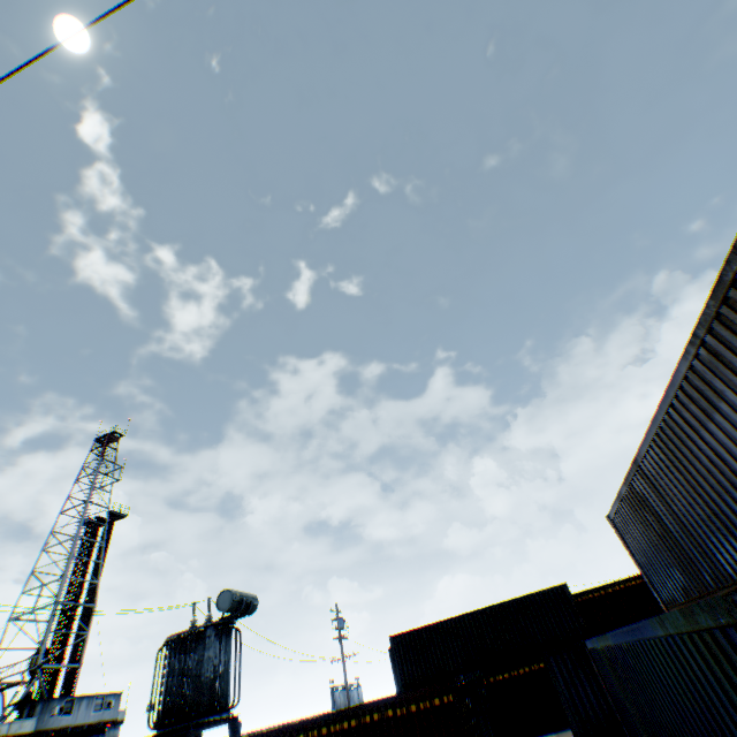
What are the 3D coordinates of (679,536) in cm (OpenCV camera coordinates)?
(709, 382, 839)

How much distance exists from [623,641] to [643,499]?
4.47 meters

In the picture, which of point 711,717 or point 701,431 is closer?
point 711,717

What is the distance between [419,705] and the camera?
13.1 m

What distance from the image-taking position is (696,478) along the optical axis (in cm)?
688

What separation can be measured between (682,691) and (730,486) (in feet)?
11.1

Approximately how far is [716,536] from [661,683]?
3.45 m

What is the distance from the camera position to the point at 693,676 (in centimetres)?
378

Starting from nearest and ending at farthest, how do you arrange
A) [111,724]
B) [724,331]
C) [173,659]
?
[724,331] → [173,659] → [111,724]

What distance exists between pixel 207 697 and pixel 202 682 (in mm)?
541

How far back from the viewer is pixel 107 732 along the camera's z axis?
31.2 meters

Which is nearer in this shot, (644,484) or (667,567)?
(644,484)

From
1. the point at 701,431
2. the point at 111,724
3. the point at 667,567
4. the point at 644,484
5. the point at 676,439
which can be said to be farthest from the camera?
the point at 111,724

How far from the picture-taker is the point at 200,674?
13508mm

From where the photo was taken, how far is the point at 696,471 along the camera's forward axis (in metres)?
6.81

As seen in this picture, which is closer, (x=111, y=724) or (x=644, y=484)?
(x=644, y=484)

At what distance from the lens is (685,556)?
8.48 metres

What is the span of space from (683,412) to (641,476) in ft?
10.9

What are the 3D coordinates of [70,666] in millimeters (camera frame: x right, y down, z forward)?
(-26506, 26506, 32812)

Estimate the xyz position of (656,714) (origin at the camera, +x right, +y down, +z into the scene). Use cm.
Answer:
(471, 565, 602)

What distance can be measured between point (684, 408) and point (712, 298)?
2.40 m

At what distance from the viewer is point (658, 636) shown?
4.31 metres

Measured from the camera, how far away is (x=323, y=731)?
1365 cm
